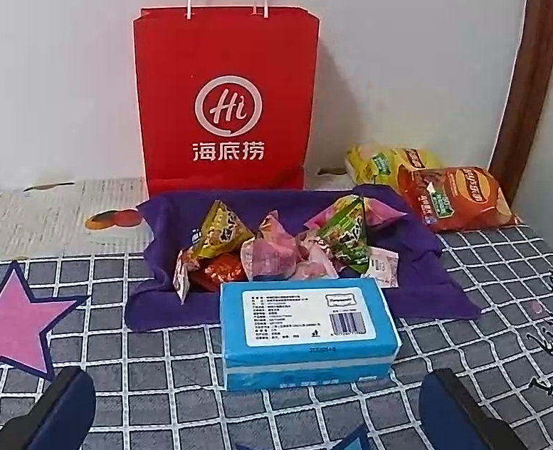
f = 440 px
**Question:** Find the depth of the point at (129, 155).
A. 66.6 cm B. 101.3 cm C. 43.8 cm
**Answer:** A

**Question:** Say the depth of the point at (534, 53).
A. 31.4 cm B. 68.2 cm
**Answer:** B

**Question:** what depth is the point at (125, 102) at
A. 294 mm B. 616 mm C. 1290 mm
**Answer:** B

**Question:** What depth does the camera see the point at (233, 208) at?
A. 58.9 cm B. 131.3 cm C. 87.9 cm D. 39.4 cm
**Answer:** A

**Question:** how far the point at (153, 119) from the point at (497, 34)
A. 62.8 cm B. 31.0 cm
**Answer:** A

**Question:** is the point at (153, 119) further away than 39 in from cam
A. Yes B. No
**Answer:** B

